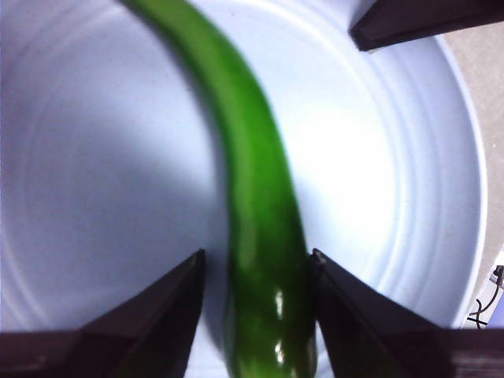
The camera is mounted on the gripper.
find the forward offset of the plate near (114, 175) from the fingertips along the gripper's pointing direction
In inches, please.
Roughly 1.0 in ahead of the tips.
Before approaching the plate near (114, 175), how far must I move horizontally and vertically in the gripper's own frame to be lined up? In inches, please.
Move 2.3 in left and 1.0 in up.
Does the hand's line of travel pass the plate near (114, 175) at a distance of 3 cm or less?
no
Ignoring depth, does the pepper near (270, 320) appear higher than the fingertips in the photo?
No.
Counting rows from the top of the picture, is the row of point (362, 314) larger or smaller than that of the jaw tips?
The row number is larger for point (362, 314).
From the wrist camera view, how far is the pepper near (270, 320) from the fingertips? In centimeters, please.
roughly 2.2 cm
